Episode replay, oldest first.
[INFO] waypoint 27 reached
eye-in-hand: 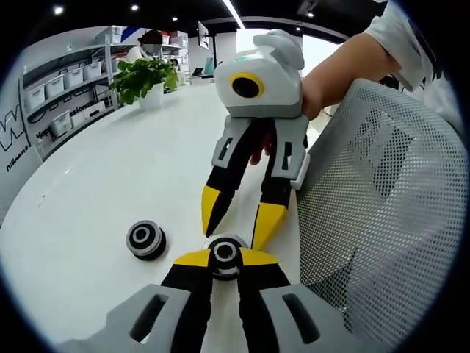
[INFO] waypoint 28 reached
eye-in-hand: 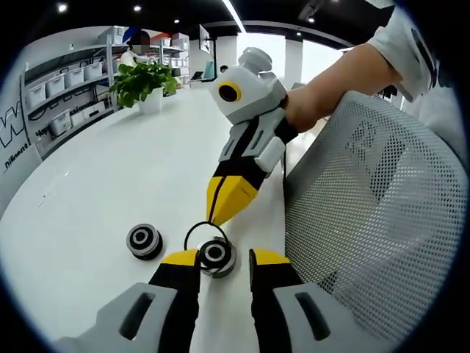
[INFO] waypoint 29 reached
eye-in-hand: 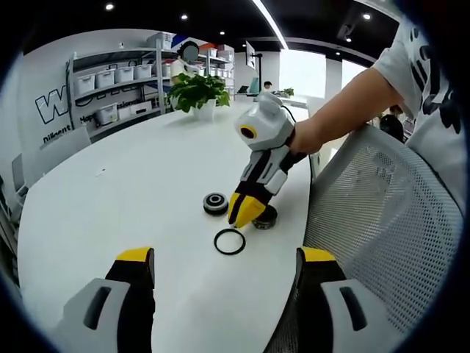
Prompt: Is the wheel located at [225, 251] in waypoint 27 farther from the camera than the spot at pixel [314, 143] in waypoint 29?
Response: no

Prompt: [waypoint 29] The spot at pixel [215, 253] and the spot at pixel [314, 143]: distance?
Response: 23.2 cm

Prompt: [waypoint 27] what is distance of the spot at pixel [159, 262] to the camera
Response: 12.7 cm

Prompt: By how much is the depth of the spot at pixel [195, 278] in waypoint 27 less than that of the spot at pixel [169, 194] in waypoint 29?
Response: 23.4 cm

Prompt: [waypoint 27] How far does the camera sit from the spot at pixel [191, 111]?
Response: 53.1 cm

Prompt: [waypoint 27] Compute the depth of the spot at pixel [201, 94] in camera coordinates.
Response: 85.6 cm

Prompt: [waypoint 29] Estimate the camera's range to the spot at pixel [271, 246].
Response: 20.6 cm

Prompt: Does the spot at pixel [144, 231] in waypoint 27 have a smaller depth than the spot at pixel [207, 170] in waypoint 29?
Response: yes

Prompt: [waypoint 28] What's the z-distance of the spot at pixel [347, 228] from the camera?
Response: 12.5 cm

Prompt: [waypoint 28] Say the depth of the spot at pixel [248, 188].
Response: 13.3 cm

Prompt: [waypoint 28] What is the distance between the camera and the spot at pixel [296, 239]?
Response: 18.5 cm

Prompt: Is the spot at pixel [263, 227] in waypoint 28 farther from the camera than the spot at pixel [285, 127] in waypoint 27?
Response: yes

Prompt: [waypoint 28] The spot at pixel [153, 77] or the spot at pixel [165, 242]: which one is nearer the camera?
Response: the spot at pixel [165, 242]

